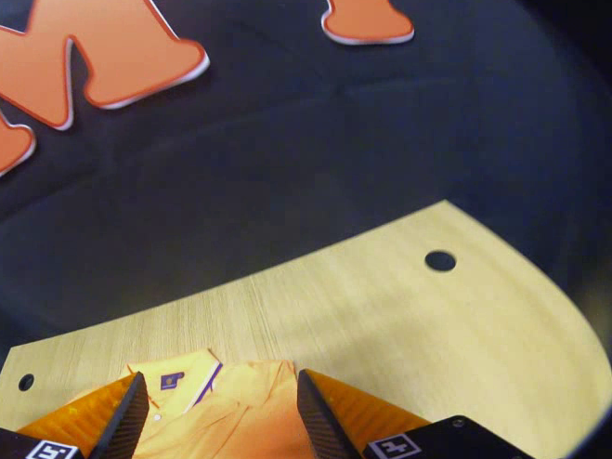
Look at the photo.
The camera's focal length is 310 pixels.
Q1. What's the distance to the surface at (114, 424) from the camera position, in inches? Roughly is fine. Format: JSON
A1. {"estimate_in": 3}

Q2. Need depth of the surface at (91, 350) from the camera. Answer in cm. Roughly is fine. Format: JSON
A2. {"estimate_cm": 40}

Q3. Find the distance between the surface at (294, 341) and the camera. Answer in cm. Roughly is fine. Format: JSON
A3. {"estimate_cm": 38}

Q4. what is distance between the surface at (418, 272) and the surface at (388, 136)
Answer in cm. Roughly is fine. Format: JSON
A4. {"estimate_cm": 24}

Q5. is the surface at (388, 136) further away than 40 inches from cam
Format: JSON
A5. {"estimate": false}

